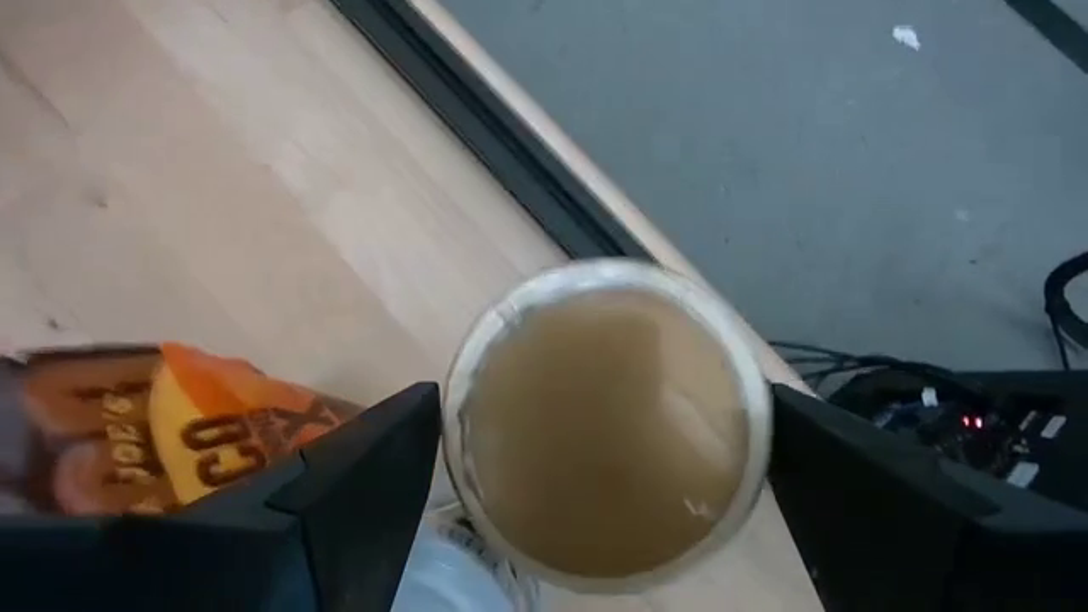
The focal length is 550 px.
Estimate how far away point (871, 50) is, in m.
1.021
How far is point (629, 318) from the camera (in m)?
0.096
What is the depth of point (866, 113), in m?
1.006
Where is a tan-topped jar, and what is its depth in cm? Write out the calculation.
Pixel: (606, 432)
Opposite edges: (536, 277), (674, 575)
Span in the image = sqrt((674 - 536)**2 + (575 - 277)**2) = 328 px
True span ~ 5.6 cm
Distance = focal length * true span / span in the image = 550 * 5.6 / 328 = 9.4 cm
